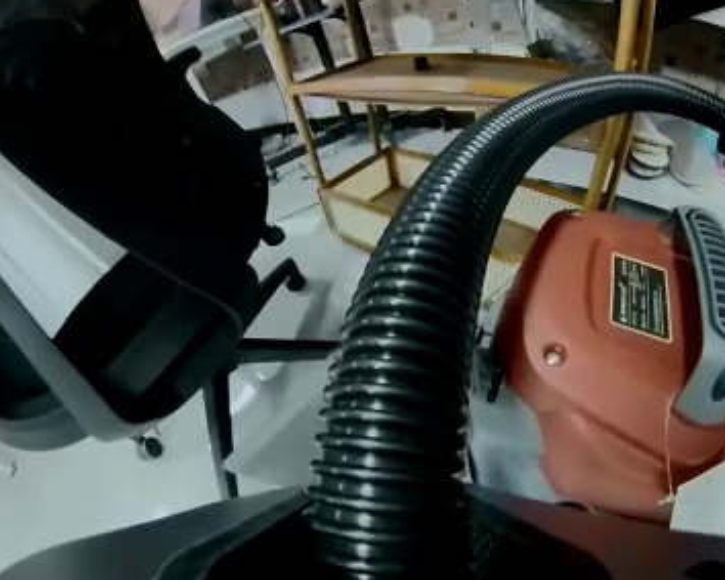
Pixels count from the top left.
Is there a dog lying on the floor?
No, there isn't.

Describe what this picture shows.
A ribbed black hose arches across a room with a pale floor, between a black office chair and a rounded red machine, with a wooden shelf unit behind.

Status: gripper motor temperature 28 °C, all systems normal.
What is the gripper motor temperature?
It is 28 °C.

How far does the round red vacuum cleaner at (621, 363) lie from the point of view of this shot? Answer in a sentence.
From the lens, the round red vacuum cleaner at (621, 363) is about 4.9 inches away.

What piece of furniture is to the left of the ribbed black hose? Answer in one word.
Chair

